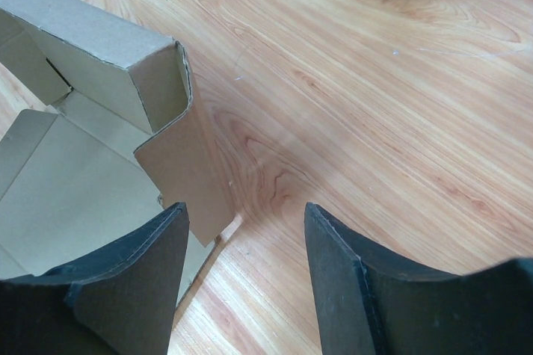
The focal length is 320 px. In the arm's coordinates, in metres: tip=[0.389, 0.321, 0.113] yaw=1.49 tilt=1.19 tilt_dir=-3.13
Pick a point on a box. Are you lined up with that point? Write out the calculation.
Box: at (93, 164)
Spot straight below the gripper: (269, 235)
Offset right in the picture ≈ -0.161 m
Offset up in the picture ≈ 0.070 m
Picture right, in the arm's axes = (cos(yaw), sin(yaw)) = (cos(1.49), sin(1.49)) = (0.081, 0.997)
Picture up, in the arm's axes = (-sin(yaw), cos(yaw)) = (-0.997, 0.081)
Move = offset right × picture right + offset up × picture up = -0.161 × (0.081, 0.997) + 0.070 × (-0.997, 0.081) = (-0.083, -0.155) m
New position = tip + move = (0.389, 0.321) + (-0.083, -0.155) = (0.306, 0.166) m
Length of the move = √((-0.083)² + (-0.155)²) = 0.176 m
Lined up (within 0.02 m)? 0.176 ≥ 0.02, so no
